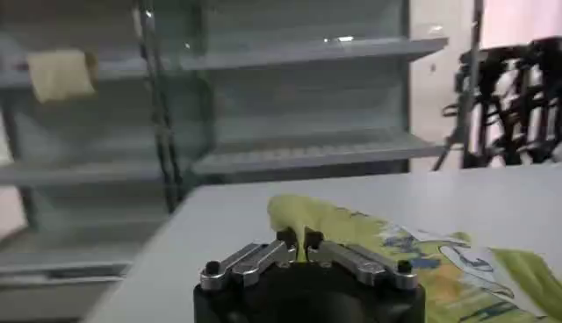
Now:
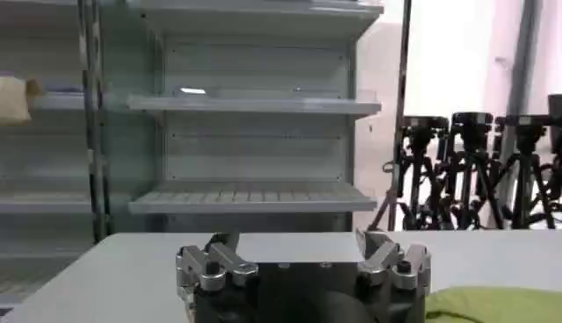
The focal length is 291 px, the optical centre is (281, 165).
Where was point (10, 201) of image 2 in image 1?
[89, 170]
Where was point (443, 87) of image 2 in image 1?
[510, 13]
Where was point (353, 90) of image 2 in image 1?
[407, 29]
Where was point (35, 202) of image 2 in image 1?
[109, 170]
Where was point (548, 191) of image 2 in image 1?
out of view
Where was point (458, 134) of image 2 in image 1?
[536, 66]
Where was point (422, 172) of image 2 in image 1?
[491, 112]
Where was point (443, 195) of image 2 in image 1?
[516, 135]
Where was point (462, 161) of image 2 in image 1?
[538, 97]
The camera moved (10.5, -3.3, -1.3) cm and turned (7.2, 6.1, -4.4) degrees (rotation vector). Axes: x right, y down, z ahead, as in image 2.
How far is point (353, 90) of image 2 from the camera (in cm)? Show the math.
In image 1: (407, 29)
Lens distortion: small
With the camera's turn undone = (407, 29) rotated by (-7.2, -6.1, 4.4) degrees = (375, 83)
Shift in x = 375 − 353 = 22 px
Pixels from centre = 375 − 281 = 94 px
Depth = (focal length × move right − pixels from centre × move ahead) ÷ shift = (291 × 10.5 − 94 × (-1.3)) ÷ 22 = (3055.5 − (-122.2)) ÷ 22 = 3177.7 ÷ 22 = 144.4 cm
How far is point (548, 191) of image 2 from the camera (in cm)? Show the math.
In image 1: out of view, so can't triangulate
Depth ≈ 130.3 cm
